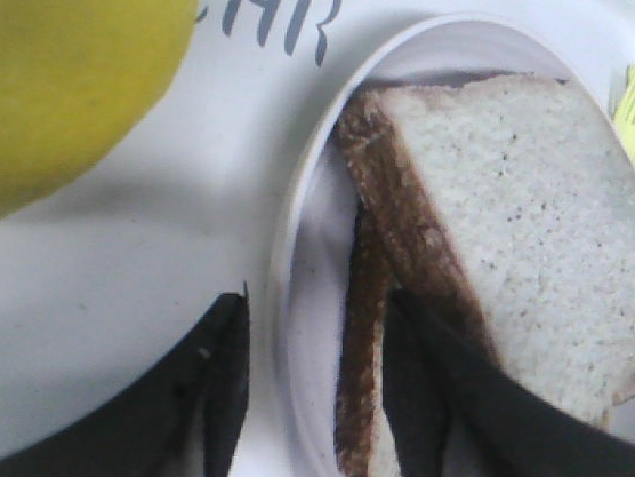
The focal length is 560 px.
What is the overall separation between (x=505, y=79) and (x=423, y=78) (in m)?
0.027

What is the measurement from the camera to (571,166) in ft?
0.615

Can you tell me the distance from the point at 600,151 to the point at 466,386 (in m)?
0.155

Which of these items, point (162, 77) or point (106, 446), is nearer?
point (106, 446)

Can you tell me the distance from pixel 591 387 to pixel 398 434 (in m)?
0.082

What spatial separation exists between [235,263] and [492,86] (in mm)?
97

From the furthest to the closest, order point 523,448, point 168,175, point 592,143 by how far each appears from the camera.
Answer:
point 592,143 → point 168,175 → point 523,448

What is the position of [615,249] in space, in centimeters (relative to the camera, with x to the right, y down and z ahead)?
(10.0, 0.4, 19.2)

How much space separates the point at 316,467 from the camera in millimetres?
178

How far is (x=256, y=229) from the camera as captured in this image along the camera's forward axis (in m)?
0.168

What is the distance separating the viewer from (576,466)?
6.3cm

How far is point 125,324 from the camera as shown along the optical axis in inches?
5.66

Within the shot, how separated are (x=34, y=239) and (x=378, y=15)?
0.141 metres

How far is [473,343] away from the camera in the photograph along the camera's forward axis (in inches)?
5.69

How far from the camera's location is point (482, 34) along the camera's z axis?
0.202m

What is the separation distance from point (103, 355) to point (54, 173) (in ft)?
0.202

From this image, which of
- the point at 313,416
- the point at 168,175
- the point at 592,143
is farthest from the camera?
the point at 592,143

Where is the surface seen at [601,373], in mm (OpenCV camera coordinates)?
(83, 39, 168)

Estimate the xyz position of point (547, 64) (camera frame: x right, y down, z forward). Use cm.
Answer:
(9.3, -7.0, 22.4)

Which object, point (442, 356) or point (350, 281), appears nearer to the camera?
point (442, 356)

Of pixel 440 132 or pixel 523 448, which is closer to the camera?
pixel 523 448

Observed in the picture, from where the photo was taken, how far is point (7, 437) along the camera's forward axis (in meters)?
0.128

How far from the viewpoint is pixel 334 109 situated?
6.47 inches
